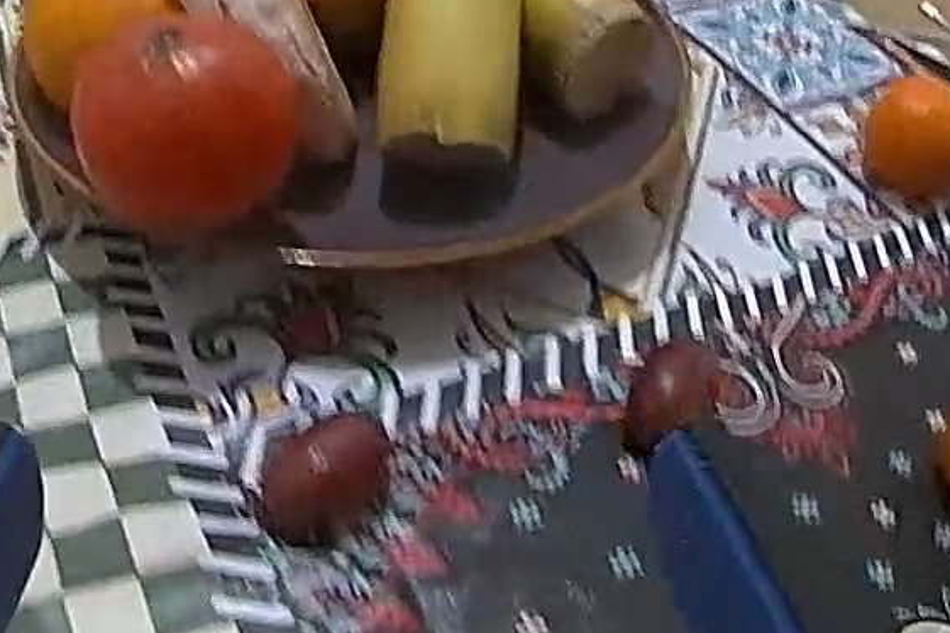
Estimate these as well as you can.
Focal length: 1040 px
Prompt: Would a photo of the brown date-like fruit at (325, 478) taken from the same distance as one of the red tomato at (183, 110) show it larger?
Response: no

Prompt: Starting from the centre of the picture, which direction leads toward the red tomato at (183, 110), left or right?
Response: left

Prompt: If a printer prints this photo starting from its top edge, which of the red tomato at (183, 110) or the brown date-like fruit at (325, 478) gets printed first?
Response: the red tomato

